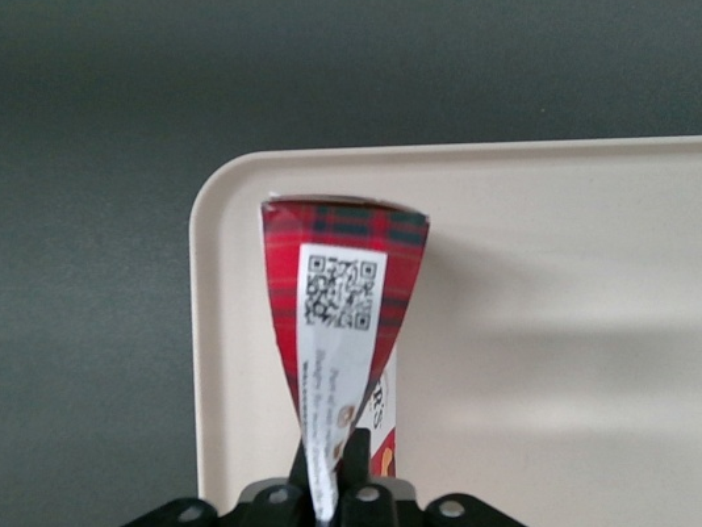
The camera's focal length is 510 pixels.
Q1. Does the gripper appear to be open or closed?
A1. Closed around the package

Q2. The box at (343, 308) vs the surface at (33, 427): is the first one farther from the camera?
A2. no

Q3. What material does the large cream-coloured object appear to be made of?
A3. It appears to be made of smooth, rigid plastic.

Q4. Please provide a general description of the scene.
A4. A package with a red tartan pattern and a white panel bearing a QR code is positioned at a black gripper. Behind it is a cream-coloured tray with a rounded corner, resting on a dark grey-green surface. Part of another red and white printed surface is visible behind the package.

